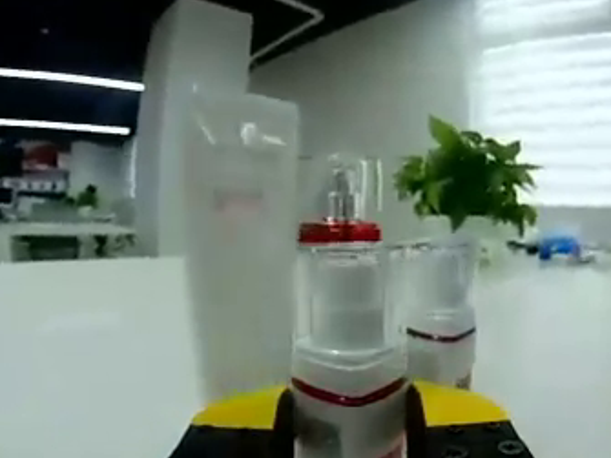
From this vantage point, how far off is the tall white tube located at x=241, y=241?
149 millimeters
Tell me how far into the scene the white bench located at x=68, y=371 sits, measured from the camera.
269 millimeters
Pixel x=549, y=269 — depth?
817 millimeters
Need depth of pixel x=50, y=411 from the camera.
201 millimeters
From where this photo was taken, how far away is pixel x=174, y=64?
2531 millimeters
